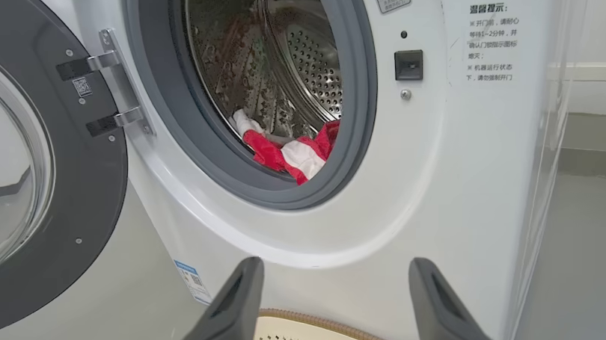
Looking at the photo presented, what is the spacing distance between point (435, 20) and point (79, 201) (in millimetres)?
492

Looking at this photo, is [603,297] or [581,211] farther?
[581,211]

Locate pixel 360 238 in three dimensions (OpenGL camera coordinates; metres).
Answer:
(0.068, -0.079, -0.403)

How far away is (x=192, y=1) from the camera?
51.4 centimetres

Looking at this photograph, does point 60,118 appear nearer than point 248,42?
Yes

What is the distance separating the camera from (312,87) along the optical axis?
708mm

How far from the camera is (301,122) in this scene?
2.195 ft

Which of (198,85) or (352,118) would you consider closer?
(352,118)

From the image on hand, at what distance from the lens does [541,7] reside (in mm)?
213

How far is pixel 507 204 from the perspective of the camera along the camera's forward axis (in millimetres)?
272

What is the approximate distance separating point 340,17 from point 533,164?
0.614ft

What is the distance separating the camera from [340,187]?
0.398 meters

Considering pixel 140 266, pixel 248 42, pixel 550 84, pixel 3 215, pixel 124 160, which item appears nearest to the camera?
pixel 550 84

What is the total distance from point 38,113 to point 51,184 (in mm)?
89

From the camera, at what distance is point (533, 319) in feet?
1.823

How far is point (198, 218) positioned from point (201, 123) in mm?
145

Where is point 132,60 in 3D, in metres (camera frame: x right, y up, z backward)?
(-0.222, 0.142, -0.509)

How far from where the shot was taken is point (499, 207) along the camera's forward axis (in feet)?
0.912

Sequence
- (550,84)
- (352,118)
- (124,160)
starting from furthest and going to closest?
(124,160), (352,118), (550,84)

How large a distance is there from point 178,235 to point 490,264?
50.9 cm

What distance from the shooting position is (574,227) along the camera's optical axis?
725mm

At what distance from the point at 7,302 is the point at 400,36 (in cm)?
57.3

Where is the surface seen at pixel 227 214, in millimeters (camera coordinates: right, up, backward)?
(-110, -69, -552)
